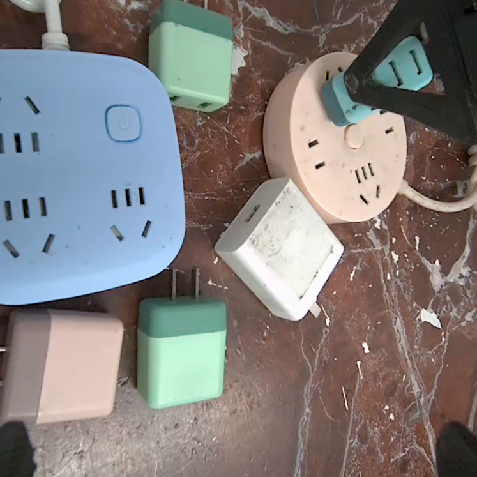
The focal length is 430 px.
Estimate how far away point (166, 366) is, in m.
0.206
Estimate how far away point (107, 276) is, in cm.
19.0
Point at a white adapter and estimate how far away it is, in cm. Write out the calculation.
Position in the image: (280, 246)
Edges: (246, 284), (319, 215)
Apparent size = sqrt((319 - 246)^2 + (284 - 215)^2) = 100 px
Actual size ≈ 5.6 cm
Distance from the camera = focal length * actual size / apparent size = 430 * 5.6 / 100 = 24.1 cm
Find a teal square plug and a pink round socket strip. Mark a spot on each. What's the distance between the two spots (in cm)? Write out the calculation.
Teal square plug: at (191, 34), depth ≈ 22.0 cm
Pink round socket strip: at (344, 166), depth ≈ 26.4 cm
Difference in the image plane ≈ 10.7 cm
Depth difference = 26.4 - 22.0 = 4.4 cm
Total distance = sqrt(difference in the image plane^2 + depth difference^2) = sqrt(10.7^2 + 4.4^2) = 11.6 cm
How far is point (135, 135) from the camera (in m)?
0.198
